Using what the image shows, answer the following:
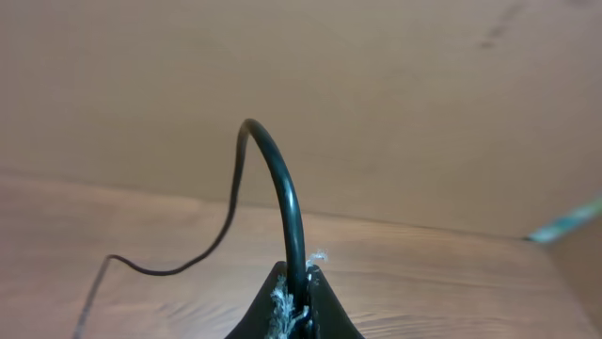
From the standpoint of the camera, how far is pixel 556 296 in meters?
0.892

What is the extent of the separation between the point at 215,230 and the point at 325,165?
29.4 centimetres

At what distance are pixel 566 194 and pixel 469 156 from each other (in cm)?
38.7

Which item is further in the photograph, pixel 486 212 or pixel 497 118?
pixel 486 212

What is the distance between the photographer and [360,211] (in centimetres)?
83.8

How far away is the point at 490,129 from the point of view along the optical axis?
2.132 feet

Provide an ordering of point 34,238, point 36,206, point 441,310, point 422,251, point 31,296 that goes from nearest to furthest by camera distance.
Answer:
point 31,296
point 34,238
point 36,206
point 441,310
point 422,251

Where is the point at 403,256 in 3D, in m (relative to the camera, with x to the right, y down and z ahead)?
(0.275, 0.233, 0.822)

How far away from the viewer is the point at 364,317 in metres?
0.672

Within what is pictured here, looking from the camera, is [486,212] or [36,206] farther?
[486,212]

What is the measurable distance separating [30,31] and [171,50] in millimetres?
200

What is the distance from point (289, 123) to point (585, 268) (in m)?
1.002

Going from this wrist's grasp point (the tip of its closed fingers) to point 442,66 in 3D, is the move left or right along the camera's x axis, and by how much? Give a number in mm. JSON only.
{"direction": "right", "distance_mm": 249}

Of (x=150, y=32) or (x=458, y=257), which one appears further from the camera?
(x=458, y=257)

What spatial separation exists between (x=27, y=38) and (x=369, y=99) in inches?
21.98

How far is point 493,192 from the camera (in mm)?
815

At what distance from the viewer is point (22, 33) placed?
1.488 ft

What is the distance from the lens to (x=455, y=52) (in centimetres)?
51.8

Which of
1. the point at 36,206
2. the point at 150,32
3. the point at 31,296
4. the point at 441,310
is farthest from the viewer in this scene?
the point at 441,310

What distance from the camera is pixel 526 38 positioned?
0.507m

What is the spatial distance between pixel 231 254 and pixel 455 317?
56.3 cm

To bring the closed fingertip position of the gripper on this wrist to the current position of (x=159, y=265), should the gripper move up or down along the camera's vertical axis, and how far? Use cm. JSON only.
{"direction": "down", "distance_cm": 15.8}

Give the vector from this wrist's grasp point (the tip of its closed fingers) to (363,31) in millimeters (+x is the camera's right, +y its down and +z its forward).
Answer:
(99, -253, 387)

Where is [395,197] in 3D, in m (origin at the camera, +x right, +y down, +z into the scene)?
(0.245, 0.071, 0.801)

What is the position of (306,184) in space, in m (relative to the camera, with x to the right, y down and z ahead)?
(0.010, 0.034, 0.741)

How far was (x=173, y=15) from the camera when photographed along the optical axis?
448mm

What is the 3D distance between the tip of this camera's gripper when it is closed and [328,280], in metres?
0.655
